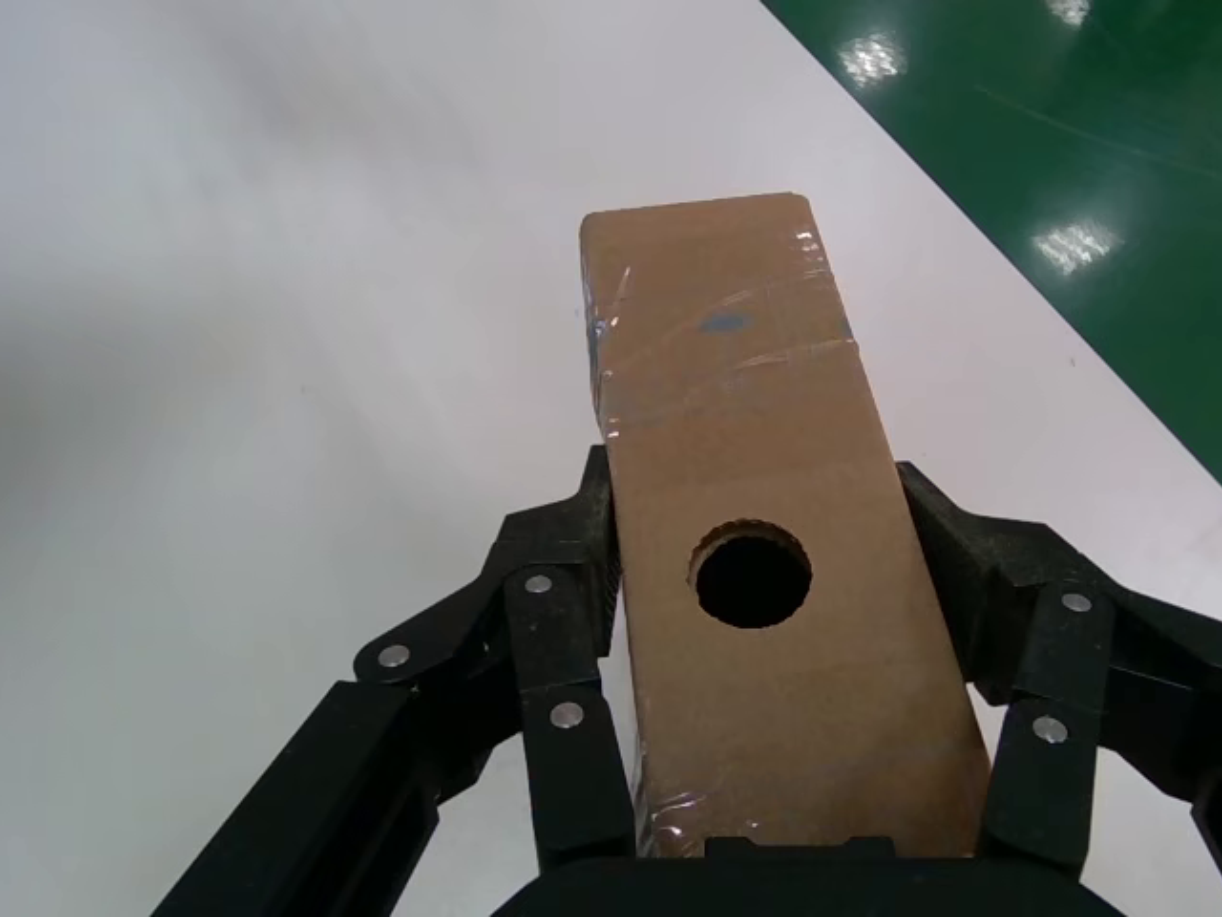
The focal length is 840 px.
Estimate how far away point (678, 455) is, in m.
0.15
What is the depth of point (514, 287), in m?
0.46
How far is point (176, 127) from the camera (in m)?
0.53
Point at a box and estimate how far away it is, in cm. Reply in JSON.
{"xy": [812, 744], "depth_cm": 12.3}
